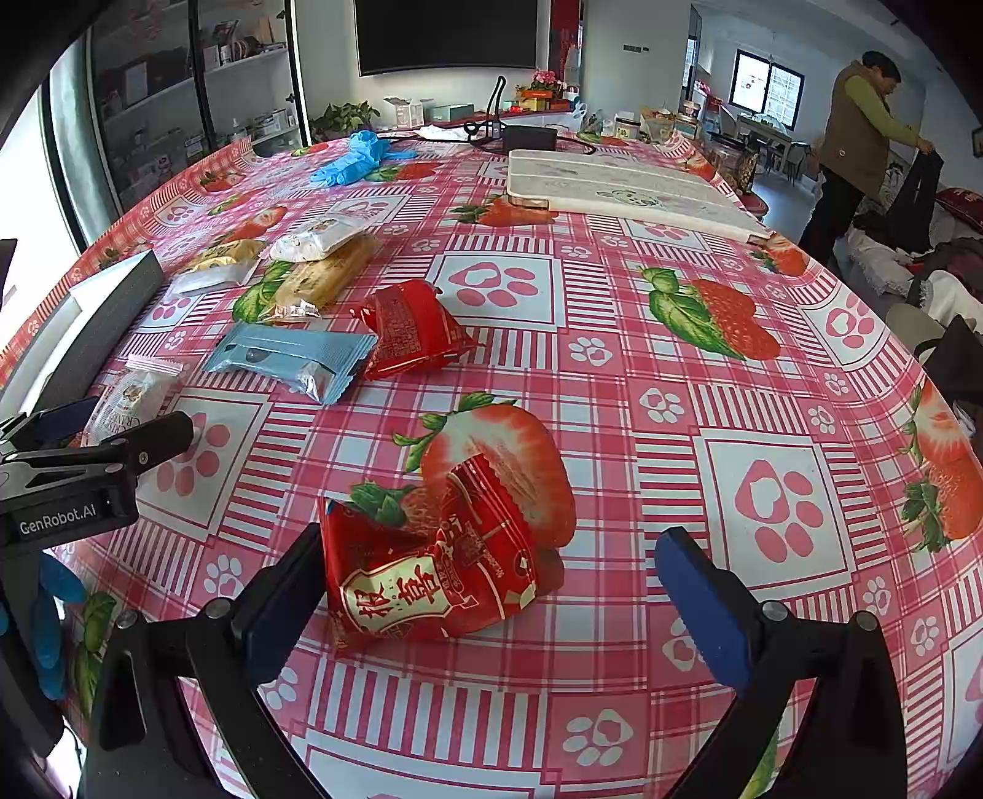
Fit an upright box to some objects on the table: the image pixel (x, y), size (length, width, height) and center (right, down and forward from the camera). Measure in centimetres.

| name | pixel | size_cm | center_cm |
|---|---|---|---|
| red snack packet | [477, 570] | [5.8, 4.2, 2.8] | [-1.8, 4.4, 9.3] |

